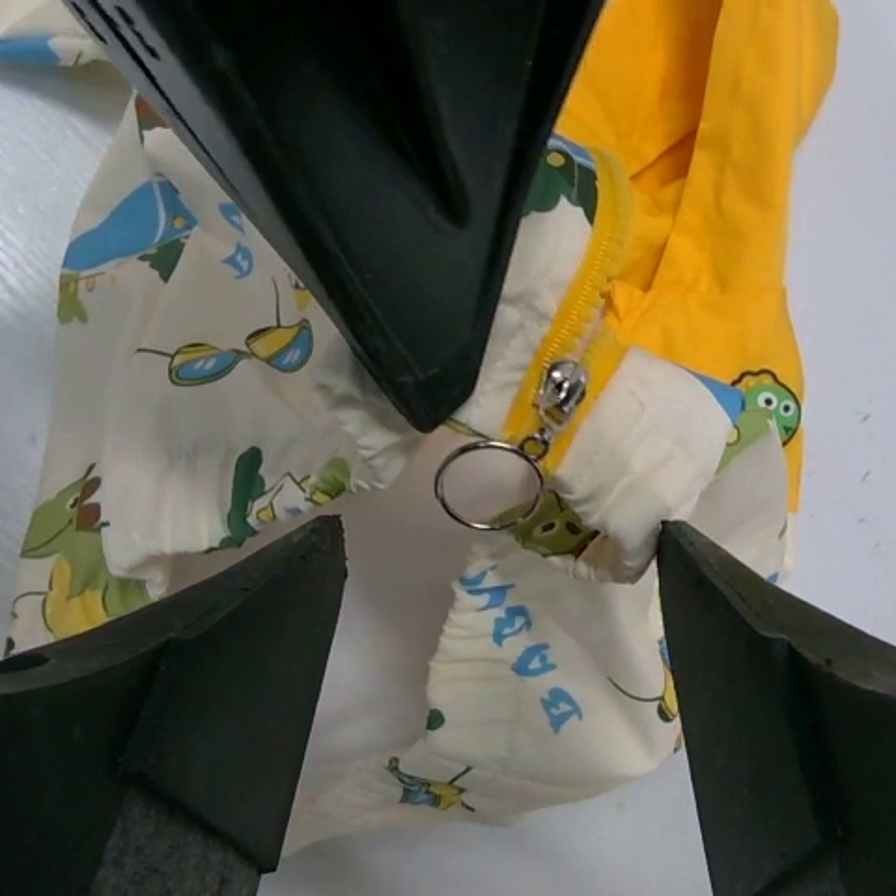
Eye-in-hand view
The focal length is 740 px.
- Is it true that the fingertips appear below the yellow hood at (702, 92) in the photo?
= Yes.
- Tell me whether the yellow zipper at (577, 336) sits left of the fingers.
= No.
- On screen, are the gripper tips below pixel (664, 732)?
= No.
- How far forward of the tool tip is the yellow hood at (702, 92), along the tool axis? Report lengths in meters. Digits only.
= 0.330
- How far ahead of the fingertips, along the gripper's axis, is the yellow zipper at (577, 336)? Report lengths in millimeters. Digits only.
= 26
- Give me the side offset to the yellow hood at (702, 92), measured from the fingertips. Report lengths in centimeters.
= 10.2 right
